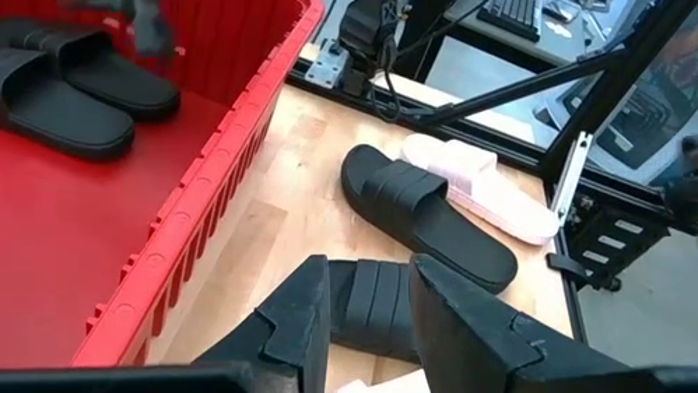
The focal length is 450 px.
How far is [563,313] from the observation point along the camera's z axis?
57.3 cm

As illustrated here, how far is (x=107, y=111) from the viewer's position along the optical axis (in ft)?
1.722

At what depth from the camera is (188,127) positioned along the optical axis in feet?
1.942

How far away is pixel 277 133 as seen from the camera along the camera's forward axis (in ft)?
2.190

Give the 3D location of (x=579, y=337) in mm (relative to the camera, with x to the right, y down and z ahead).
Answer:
(276, 169, 554)

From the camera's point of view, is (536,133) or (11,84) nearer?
(11,84)

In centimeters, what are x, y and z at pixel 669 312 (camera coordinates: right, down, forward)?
(134.3, 48.7, 195.4)

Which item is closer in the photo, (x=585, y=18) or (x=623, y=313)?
(x=585, y=18)

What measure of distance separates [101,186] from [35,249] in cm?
9.7

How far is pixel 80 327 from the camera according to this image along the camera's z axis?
37.5 centimetres

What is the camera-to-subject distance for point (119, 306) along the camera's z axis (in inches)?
8.03

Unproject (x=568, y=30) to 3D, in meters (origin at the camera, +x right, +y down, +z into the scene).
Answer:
(0.608, -0.462, 1.271)

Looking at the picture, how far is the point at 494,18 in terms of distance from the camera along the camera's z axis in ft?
3.704

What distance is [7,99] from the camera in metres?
0.466

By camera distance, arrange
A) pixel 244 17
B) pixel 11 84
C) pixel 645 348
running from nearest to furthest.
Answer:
1. pixel 11 84
2. pixel 244 17
3. pixel 645 348

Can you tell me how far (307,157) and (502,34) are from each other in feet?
2.382

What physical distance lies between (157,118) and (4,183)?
0.187 metres

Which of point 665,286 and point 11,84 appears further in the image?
point 665,286

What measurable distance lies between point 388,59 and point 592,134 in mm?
345

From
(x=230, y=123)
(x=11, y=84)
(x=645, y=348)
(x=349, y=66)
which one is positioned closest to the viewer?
(x=230, y=123)

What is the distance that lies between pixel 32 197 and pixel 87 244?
8.1cm

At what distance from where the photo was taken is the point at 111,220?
18.06 inches

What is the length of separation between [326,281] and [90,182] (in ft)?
1.564
